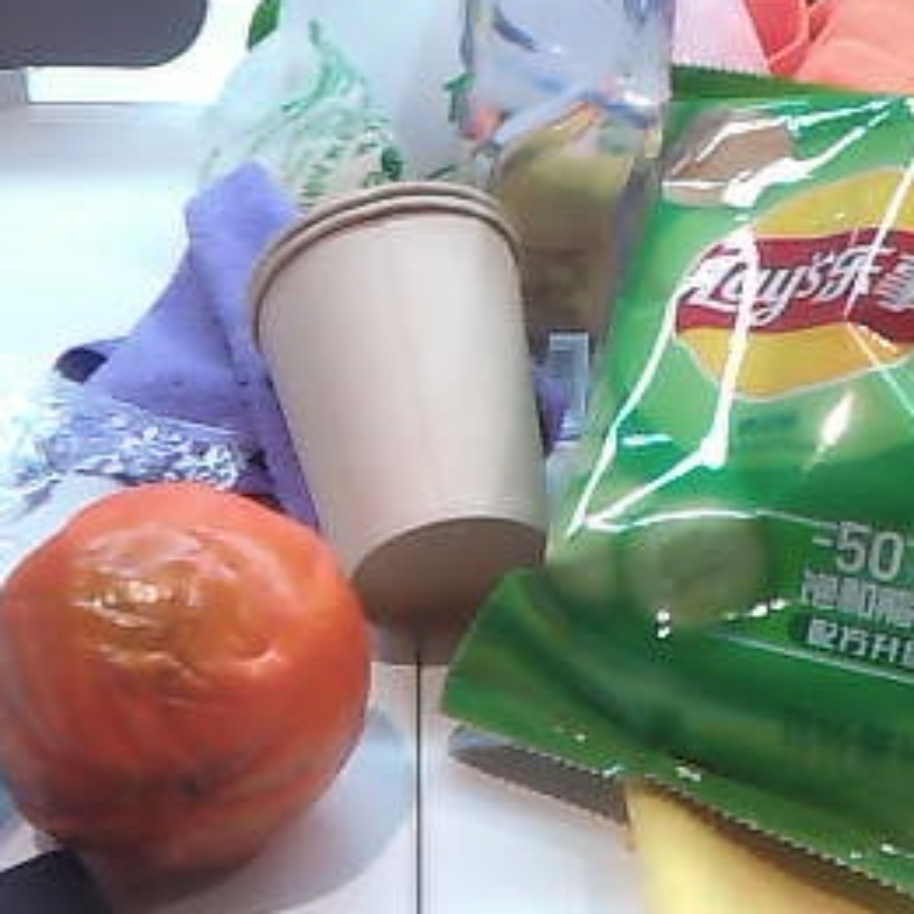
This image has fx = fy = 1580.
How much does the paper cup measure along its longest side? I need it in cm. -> approx. 11.1 cm
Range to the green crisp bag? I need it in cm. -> approx. 33.7 cm
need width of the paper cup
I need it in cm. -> approx. 6.4 cm
